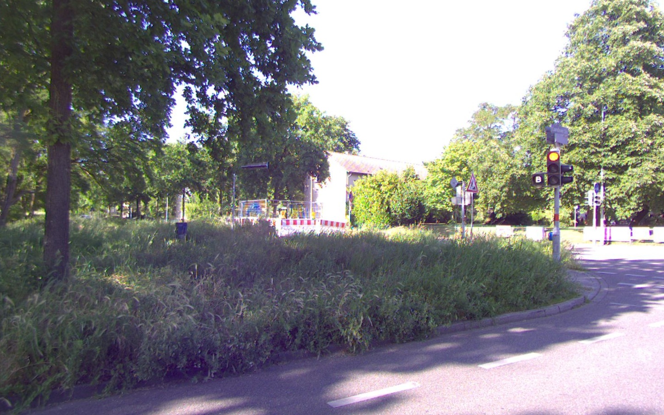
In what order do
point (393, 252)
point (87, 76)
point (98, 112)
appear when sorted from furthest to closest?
point (393, 252)
point (98, 112)
point (87, 76)

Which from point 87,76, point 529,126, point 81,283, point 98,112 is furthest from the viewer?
point 529,126

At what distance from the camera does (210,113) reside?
7.69m

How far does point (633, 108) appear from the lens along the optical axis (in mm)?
29204

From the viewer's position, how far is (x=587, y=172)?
30.1 m

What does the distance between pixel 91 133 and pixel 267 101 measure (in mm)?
28446

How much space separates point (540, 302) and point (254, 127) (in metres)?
5.62

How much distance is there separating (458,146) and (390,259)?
4344cm

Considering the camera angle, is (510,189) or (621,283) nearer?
(621,283)

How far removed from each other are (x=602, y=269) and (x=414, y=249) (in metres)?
7.98

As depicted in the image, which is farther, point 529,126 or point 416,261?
point 529,126

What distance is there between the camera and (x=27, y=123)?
193 inches

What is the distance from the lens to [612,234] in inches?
1182

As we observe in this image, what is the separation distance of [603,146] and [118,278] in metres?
33.9

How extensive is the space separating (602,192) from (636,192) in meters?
1.78

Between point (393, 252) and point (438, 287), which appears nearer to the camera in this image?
point (438, 287)

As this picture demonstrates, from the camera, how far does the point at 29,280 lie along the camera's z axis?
506cm

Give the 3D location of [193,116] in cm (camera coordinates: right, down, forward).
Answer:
(-243, -152, 766)

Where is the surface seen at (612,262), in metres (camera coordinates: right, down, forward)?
(9.19, 1.75, 15.59)

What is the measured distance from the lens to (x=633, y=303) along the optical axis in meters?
8.31

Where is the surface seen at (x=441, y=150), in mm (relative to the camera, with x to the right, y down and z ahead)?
(10138, -5126, 43188)

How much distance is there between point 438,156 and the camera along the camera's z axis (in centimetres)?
4172

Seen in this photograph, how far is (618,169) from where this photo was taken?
99.0ft
